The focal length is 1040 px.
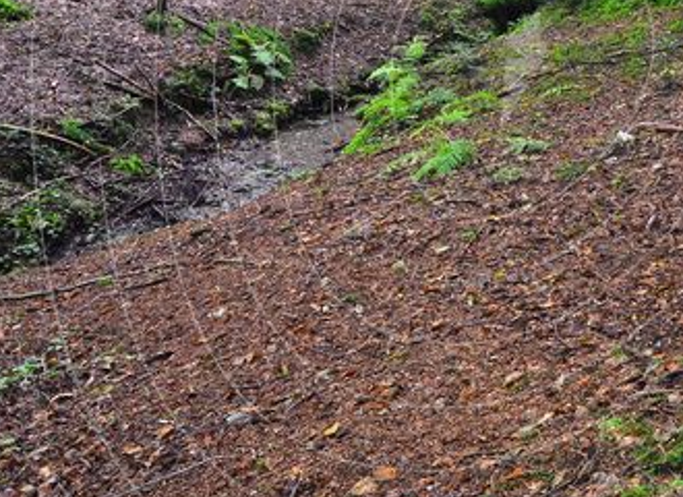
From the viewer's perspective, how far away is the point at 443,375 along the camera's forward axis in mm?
4960

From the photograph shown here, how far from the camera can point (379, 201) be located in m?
7.78

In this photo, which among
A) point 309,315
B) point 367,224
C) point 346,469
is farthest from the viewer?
point 367,224

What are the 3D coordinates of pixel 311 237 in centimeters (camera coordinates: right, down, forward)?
(-19, -9, 746)

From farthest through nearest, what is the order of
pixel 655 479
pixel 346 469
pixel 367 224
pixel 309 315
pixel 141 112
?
pixel 141 112 > pixel 367 224 > pixel 309 315 > pixel 346 469 > pixel 655 479

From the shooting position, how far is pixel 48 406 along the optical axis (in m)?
5.95

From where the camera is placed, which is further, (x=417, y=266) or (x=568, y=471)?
(x=417, y=266)

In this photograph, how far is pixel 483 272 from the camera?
602cm

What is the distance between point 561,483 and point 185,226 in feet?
17.8

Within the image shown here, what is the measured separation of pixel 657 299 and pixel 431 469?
151 centimetres

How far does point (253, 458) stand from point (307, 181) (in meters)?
4.55

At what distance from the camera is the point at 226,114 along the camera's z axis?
10.5 meters

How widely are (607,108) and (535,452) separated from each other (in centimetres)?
469

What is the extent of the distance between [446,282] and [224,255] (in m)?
2.08

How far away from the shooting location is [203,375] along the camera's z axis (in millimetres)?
5819

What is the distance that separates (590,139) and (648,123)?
17.8 inches

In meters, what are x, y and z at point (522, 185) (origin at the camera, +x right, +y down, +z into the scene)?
(1.25, -0.43, 7.13)

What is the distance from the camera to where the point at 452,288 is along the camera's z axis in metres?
5.96

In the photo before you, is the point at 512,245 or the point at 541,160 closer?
the point at 512,245

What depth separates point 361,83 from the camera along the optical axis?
11.2 meters

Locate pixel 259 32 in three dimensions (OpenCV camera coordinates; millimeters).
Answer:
(-888, -2383, 11549)

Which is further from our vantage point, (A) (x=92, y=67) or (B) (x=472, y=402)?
(A) (x=92, y=67)

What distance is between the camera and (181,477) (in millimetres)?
4811
